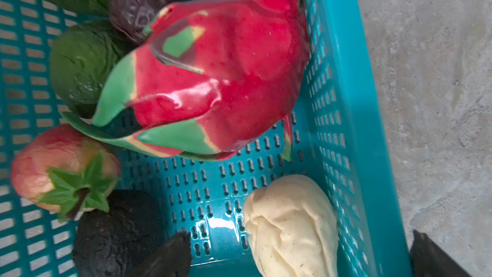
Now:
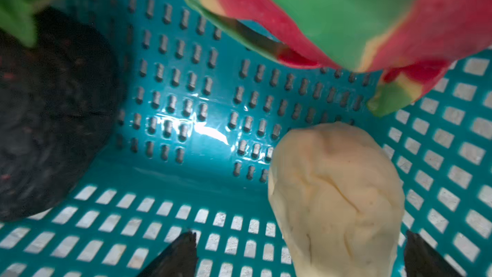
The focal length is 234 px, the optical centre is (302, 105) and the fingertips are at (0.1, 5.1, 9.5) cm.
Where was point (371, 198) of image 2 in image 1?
[284, 216]
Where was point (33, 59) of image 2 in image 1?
[110, 217]
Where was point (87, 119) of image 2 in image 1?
[141, 240]
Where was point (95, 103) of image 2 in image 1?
[144, 230]
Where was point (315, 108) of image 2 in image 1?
[275, 173]
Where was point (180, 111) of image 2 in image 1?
[198, 216]
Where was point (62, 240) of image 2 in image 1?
out of view
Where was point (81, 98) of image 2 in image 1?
[135, 229]
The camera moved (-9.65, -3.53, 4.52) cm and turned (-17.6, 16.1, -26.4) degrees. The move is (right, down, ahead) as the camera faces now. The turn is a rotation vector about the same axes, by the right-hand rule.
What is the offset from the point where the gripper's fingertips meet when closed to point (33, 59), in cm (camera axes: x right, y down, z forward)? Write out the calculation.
In image 1: (110, 217)
Lens distortion: small
Without the rotation = (110, 217) rotated by (17.6, -16.1, 26.4) degrees = (-49, 23)
Shift in x = -49 − 33 = -82 px
Pixels from centre = -49 − 302 = -351 px
Depth = (focal length × move right − pixels from centre × move ahead) / shift = (234 × (-9.65) − (-351) × 4.52) / (-82) = (-2258.1 − (-1586.52)) / (-82) = -671.58 / (-82) = 8.2 cm
Right of the camera = (x − centre x) × depth / focal length = (33 − 302) × 8.2 / 234 = -9.4 cm
Down from the camera = (y − centre y) × depth / focal length = (59 − 105) × 8.2 / 234 = -1.6 cm
Offset = (right, down, depth) − fingertips = (-9.4, -1.6, 8.2) − (0.1, 5.1, 9.5) = (-9.5, -6.7, -1.3) cm
Between the fingers? no
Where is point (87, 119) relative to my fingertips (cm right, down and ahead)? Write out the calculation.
In image 1: (141, 240)
Lens distortion: small
Without the rotation = (141, 240) rotated by (17.6, -16.1, 26.4) degrees = (-1, 69)
Shift in x = -1 − 87 = -88 px
Pixels from centre = -1 − 302 = -303 px
Depth = (focal length × move right − pixels from centre × move ahead) / shift = (234 × (-9.65) − (-303) × 4.52) / (-88) = (-2258.1 − (-1369.56)) / (-88) = -888.54 / (-88) = 10.1 cm
Right of the camera = (x − centre x) × depth / focal length = (87 − 302) × 10.1 / 234 = -9.3 cm
Down from the camera = (y − centre y) × depth / focal length = (119 − 105) × 10.1 / 234 = 0.6 cm
Offset = (right, down, depth) − fingertips = (-9.3, 0.6, 10.1) − (0.1, 5.1, 9.5) = (-9.4, -4.5, 0.6) cm
Between the fingers? no
